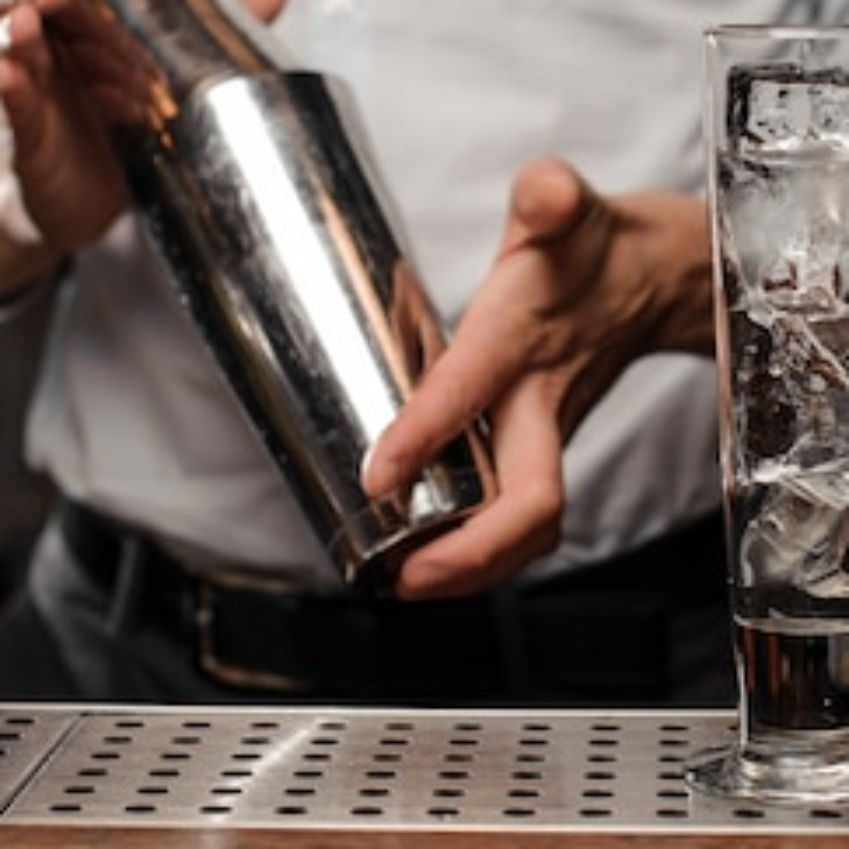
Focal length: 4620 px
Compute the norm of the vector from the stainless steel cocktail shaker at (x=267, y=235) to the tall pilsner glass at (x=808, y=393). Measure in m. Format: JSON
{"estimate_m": 0.25}
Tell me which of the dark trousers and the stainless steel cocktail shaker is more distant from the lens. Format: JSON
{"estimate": "dark trousers"}
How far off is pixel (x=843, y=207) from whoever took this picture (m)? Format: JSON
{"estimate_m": 1.34}
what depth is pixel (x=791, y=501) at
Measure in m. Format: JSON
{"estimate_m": 1.35}
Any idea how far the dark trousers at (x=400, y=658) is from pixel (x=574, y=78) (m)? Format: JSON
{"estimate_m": 0.24}
